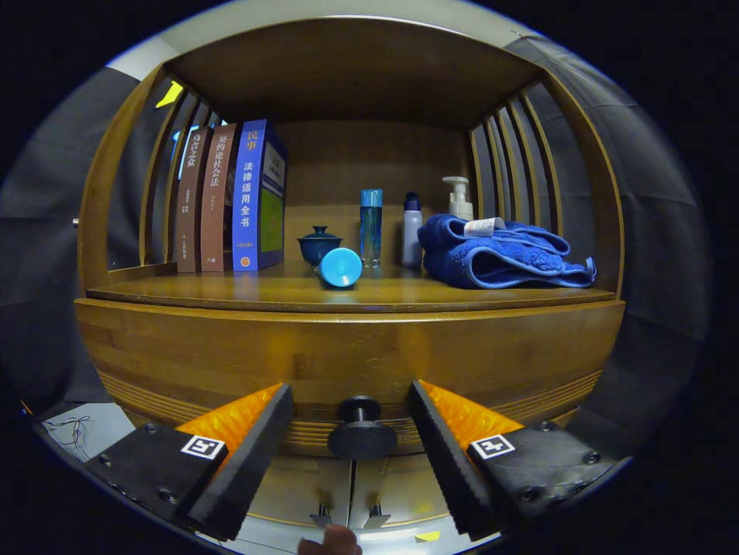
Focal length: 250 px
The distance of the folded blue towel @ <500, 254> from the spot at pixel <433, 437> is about 0.175 m.
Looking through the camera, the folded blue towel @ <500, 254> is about 0.199 m away.
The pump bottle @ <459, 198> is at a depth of 0.409 m.
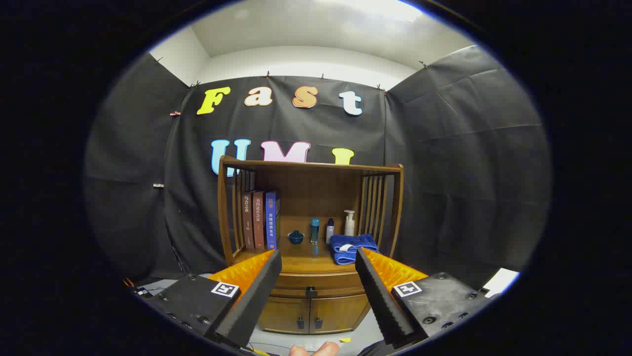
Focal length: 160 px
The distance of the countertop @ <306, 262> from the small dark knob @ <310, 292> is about 0.132 m.
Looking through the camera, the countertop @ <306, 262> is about 0.514 m away.
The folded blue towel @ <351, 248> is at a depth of 0.519 m.
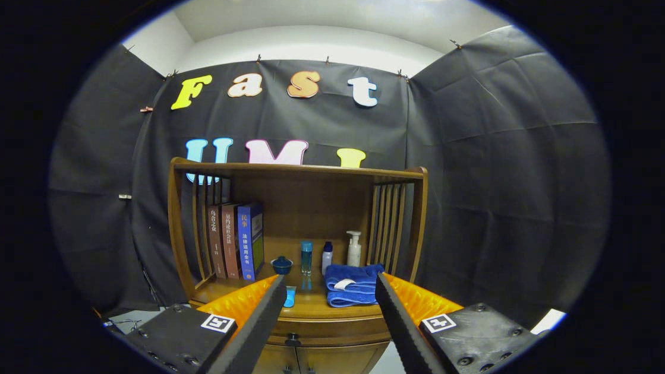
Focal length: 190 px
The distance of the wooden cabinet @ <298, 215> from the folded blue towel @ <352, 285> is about 0.353 m.
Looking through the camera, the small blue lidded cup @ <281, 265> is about 0.562 m away.
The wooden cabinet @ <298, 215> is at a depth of 0.686 m.
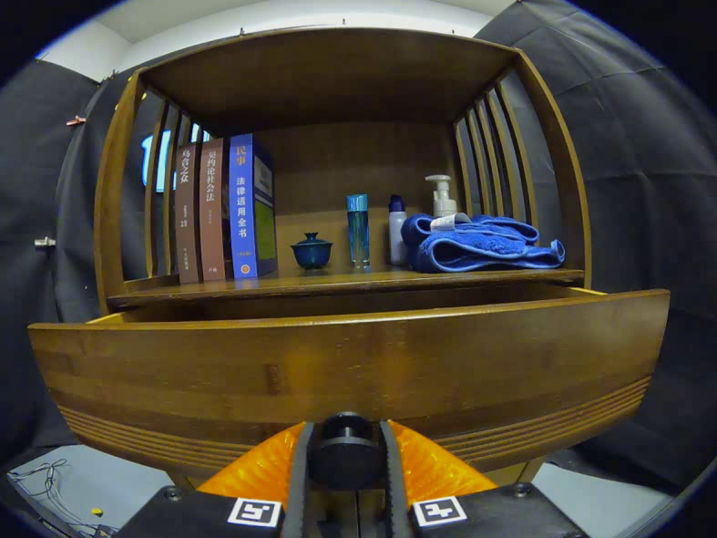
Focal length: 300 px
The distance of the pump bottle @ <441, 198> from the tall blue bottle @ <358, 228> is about 0.169 m.
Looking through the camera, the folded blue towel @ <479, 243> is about 0.305 m away.
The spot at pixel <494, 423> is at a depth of 0.133 m.
